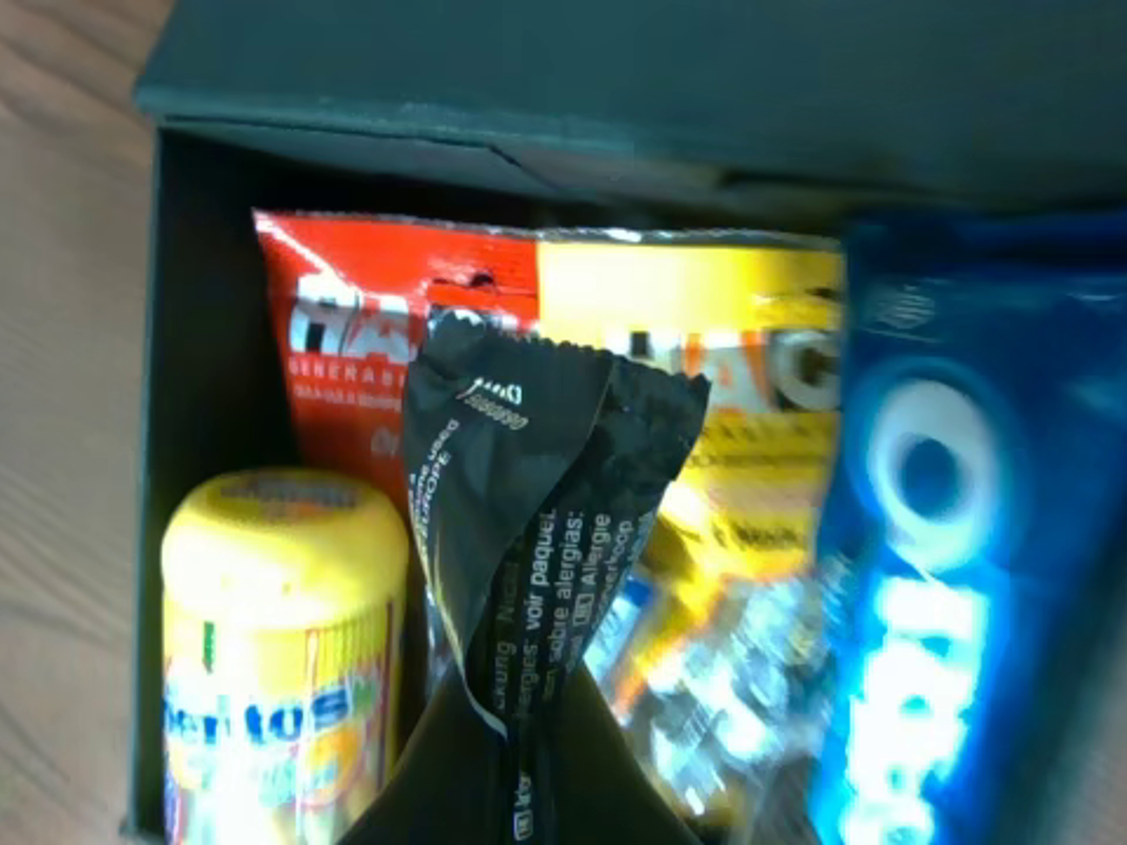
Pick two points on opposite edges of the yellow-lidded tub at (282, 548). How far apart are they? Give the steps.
Actual size ≈ 5.2 cm
Opposite edges: (165, 657), (397, 657)
Size in pixels = 397 - 165 = 232 px
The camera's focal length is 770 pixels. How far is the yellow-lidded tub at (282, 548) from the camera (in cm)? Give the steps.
Distance = focal length * actual size / size in pixels = 770 * 5.2 / 232 = 17.3 cm
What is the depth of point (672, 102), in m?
0.127
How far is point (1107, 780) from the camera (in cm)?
19.0
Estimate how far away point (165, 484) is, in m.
0.180
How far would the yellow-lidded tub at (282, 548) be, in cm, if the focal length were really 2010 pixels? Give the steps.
Distance = focal length * actual size / size in pixels = 2010 * 5.2 / 232 = 45.1 cm
